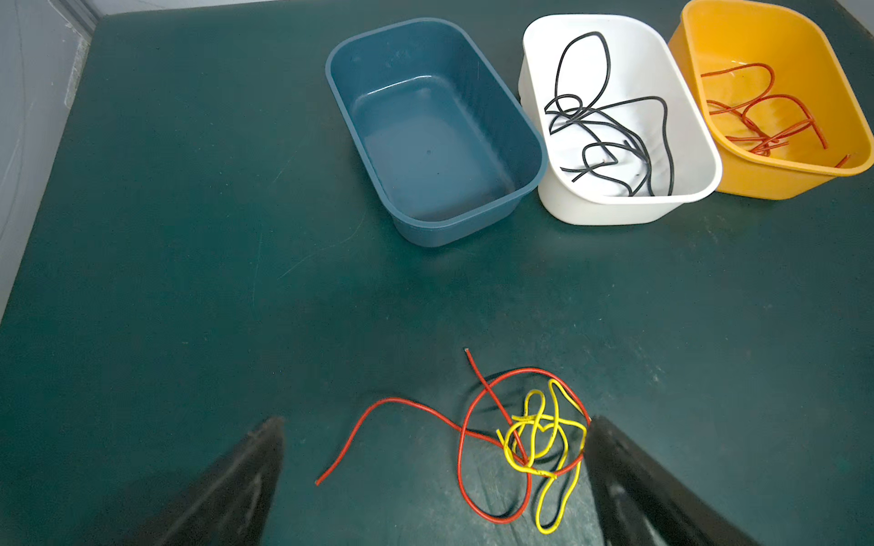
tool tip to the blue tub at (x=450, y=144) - 328 millimetres
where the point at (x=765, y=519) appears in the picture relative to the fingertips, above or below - below
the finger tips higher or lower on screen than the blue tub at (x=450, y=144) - lower
